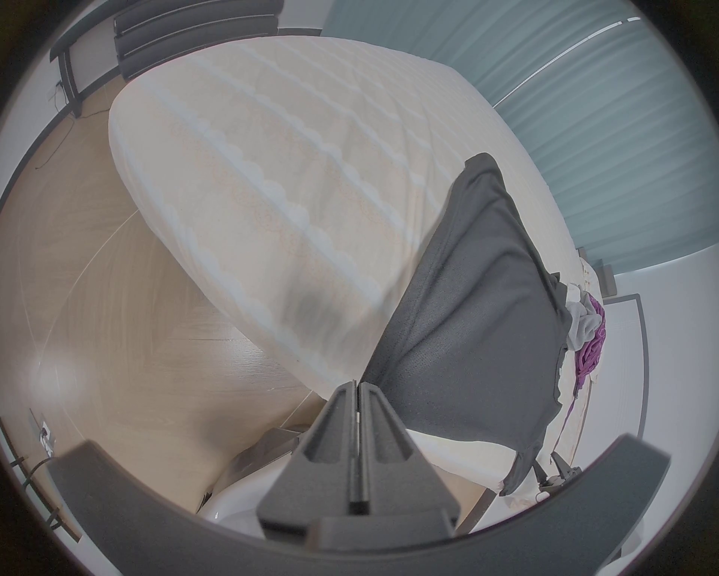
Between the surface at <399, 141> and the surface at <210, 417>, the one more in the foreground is the surface at <399, 141>.
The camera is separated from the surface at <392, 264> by 17.7 centimetres.
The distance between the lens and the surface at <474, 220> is 22.0 centimetres.
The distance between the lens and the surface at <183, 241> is 12.2 centimetres.
